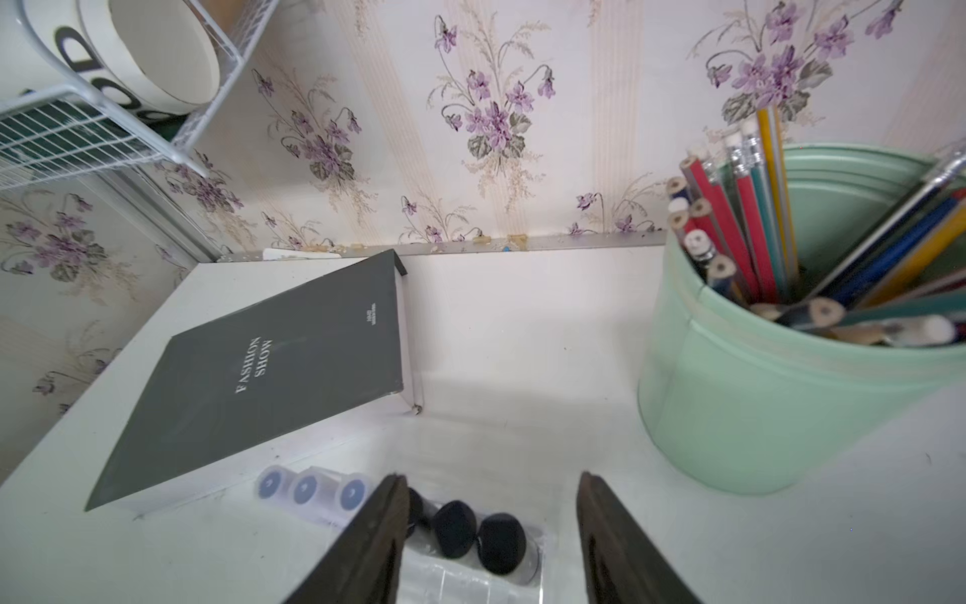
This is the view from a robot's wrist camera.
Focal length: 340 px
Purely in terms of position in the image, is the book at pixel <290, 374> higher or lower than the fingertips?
higher
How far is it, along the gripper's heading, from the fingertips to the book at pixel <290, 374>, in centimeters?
17.6 cm
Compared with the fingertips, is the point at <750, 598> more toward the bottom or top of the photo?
bottom
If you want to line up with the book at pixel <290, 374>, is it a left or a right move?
left
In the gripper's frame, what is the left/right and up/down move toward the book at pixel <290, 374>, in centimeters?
17.6 cm left; 10.1 cm down
